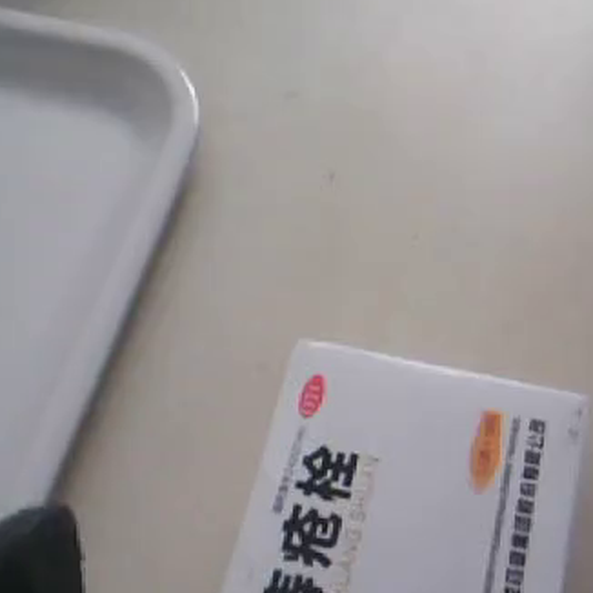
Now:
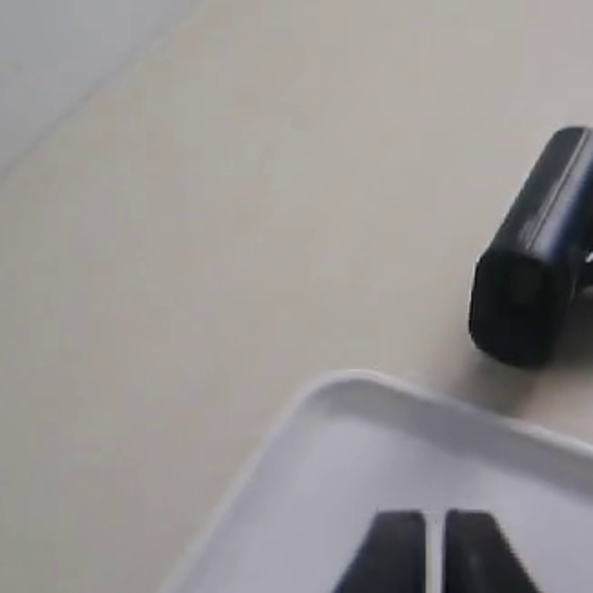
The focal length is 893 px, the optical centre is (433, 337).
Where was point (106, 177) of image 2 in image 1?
out of view
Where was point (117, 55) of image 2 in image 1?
out of view
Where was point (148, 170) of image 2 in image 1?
out of view
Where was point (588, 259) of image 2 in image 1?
out of view
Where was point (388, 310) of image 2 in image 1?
out of view
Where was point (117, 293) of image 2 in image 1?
out of view
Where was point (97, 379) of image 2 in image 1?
out of view
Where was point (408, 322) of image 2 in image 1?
out of view
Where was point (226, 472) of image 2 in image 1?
out of view
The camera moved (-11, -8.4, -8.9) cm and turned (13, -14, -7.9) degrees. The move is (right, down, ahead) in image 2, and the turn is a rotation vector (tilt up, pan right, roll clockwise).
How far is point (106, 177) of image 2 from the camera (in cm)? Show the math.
In image 1: out of view, so can't triangulate
Estimated depth: about 52.0 cm
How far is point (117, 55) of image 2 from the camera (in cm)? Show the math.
In image 1: out of view, so can't triangulate
Estimated depth: about 58.6 cm
